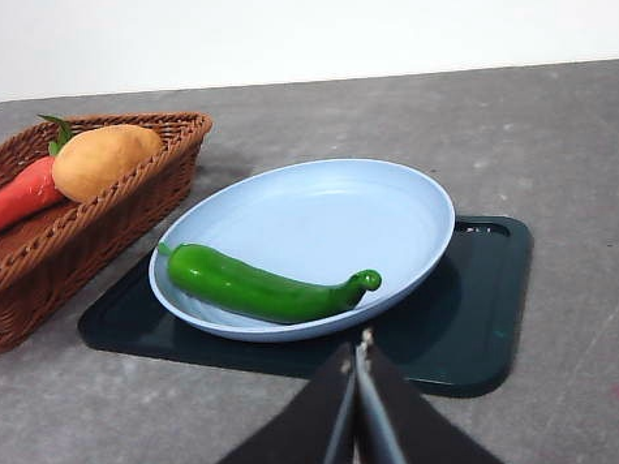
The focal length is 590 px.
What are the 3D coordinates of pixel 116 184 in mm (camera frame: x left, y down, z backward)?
(134, -33, -426)

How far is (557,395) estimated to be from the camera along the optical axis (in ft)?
0.871

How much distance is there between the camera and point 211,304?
364mm

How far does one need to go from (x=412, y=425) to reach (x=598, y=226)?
0.335 m

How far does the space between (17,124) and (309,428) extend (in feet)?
2.781

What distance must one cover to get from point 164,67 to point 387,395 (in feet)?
2.639

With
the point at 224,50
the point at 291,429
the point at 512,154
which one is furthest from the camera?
the point at 224,50

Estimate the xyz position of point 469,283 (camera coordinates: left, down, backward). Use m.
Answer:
(-0.096, 0.031, -0.346)

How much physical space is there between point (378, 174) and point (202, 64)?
46.0 cm

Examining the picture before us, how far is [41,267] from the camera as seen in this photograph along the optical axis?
1.214ft

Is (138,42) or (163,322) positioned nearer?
(163,322)

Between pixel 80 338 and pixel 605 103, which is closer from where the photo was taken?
pixel 80 338

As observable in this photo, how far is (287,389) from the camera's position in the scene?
1.003 ft

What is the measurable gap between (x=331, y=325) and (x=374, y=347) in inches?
7.12

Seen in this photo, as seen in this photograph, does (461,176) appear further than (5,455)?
Yes

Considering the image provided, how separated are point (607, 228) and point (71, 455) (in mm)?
338

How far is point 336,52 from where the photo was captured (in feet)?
2.471

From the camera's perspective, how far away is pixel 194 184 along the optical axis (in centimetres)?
56.1

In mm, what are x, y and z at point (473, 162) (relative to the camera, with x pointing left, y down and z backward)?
(-140, -60, -494)

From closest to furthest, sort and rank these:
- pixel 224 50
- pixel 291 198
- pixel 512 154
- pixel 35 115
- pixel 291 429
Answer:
pixel 291 429
pixel 291 198
pixel 512 154
pixel 224 50
pixel 35 115

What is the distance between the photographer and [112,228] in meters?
0.435

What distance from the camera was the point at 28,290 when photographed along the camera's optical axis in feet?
1.202

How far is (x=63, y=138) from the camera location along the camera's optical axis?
541 millimetres
